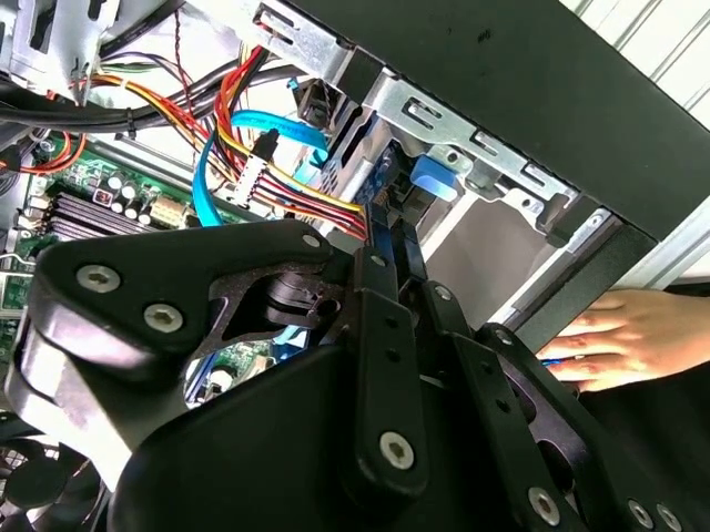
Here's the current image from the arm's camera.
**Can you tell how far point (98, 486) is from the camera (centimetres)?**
34.3

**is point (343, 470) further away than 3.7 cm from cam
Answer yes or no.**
yes

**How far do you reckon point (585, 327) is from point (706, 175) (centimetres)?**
28.3

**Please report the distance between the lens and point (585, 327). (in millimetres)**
398

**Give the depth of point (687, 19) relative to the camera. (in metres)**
0.284

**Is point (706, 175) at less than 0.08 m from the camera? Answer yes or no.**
no

